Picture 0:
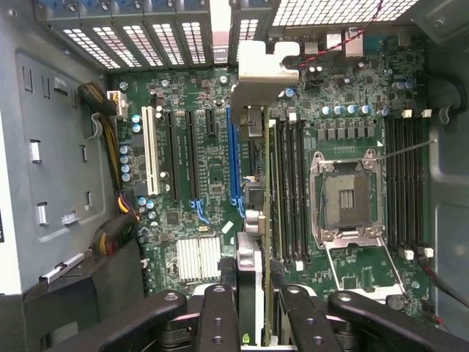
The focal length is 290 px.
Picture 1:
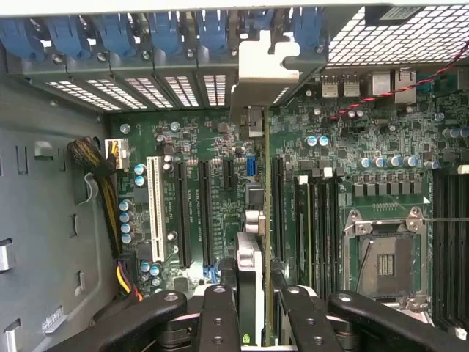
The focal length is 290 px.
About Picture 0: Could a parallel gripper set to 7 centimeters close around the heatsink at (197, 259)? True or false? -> True.
